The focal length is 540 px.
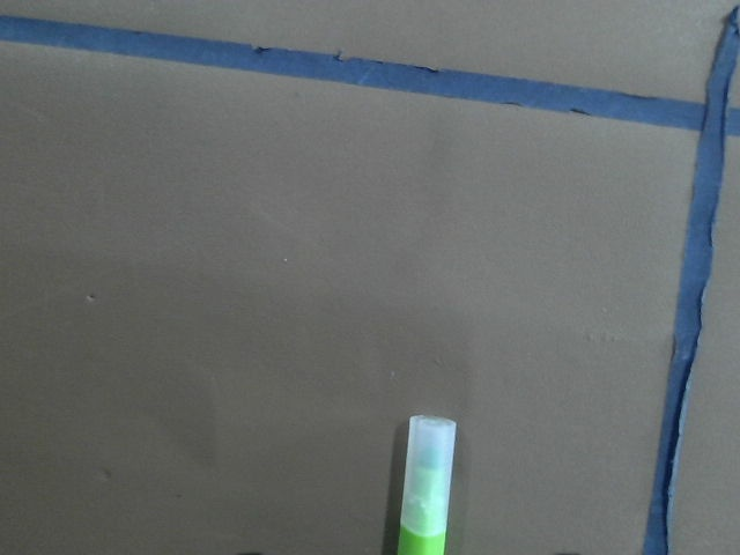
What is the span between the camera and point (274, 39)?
20.1 cm

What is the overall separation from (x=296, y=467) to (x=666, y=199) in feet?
0.53

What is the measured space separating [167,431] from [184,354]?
0.094 ft

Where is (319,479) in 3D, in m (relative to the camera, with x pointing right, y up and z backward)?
(-0.018, -0.071, -0.192)

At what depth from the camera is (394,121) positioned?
0.646 feet

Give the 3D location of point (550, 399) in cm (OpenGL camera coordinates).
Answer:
(6.3, -4.2, -18.9)

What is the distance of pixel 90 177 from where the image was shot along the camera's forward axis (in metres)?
0.20

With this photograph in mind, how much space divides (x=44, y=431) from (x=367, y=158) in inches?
6.16

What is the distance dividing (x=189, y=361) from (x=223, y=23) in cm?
12.7

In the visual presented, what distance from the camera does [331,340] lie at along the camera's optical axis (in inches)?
7.65

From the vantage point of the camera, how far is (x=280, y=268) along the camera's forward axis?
19.7 centimetres

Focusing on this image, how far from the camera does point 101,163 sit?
0.665ft

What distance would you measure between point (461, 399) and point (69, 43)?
200 millimetres

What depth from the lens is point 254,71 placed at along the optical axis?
20.1 centimetres

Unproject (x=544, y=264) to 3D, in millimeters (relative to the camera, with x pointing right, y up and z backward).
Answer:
(62, 6, -191)

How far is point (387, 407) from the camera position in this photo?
0.19 m

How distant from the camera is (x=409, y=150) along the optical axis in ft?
0.64

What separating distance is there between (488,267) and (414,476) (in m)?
0.08
